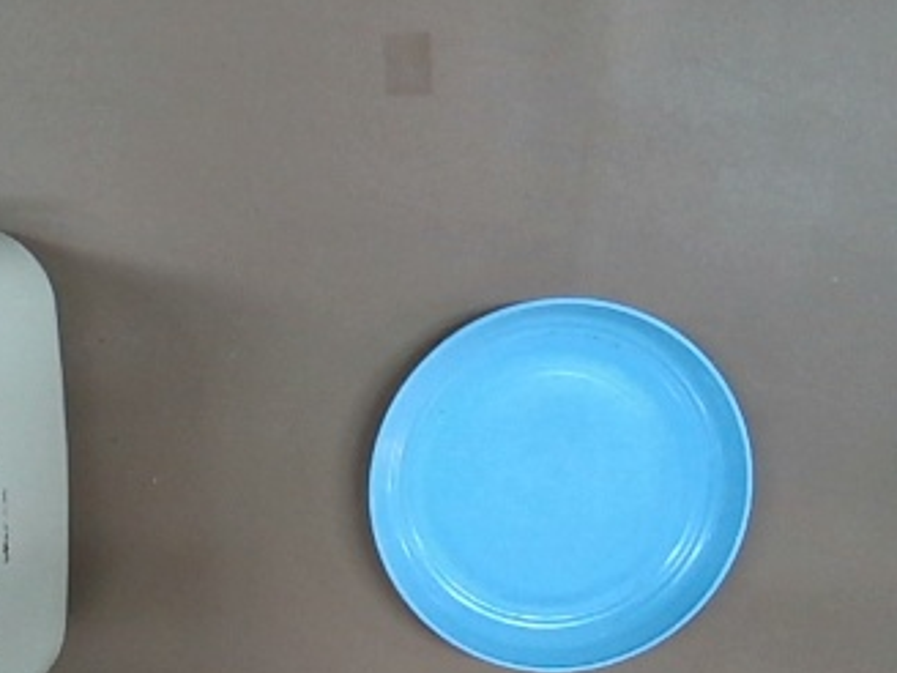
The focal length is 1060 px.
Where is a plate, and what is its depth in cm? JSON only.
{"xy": [559, 482], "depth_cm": 56.1}
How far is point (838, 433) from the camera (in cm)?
56.5
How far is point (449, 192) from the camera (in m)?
0.54
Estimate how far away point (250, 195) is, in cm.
53.9
